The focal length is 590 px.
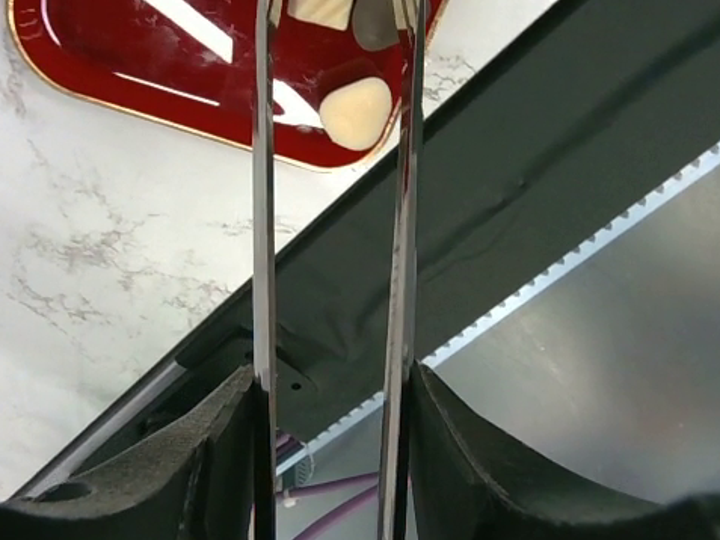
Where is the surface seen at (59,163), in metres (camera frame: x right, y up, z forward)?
(-0.150, 0.053, 0.291)

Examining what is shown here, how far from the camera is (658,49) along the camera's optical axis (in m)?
0.29

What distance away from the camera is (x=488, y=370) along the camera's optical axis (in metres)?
0.40

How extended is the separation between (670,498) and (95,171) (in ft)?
1.73

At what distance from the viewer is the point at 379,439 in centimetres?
42.6

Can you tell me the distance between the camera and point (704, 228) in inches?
14.06

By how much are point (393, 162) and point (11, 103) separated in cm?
18.7

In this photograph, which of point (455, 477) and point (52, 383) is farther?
point (52, 383)

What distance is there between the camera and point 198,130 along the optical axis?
0.886 feet

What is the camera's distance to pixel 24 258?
1.041 feet

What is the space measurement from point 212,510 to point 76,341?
0.31 metres

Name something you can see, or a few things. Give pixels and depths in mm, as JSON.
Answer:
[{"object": "cream heart", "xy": [358, 110], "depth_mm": 274}]

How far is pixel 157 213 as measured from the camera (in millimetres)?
313

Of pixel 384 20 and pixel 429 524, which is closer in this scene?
pixel 429 524

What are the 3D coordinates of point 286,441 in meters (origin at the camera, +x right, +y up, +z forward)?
(-0.053, -0.123, 0.417)

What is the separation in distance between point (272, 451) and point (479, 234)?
0.23 m

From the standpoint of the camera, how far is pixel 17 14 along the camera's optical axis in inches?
9.26
